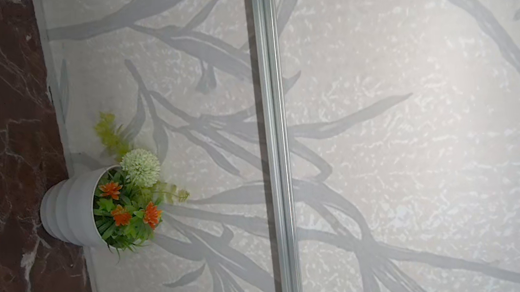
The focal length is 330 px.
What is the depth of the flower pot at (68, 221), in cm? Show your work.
Physical size ≈ 10.1 cm
Opposite edges: (71, 242), (80, 174)
Apparent size = √((80 - 71)² + (242 - 174)²) = 69 px
Distance = focal length × physical size / apparent size = 330 × 10.1 / 69 = 48.3 cm
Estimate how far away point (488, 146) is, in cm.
48.7
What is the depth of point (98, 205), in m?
0.494
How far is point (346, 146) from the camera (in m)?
0.528
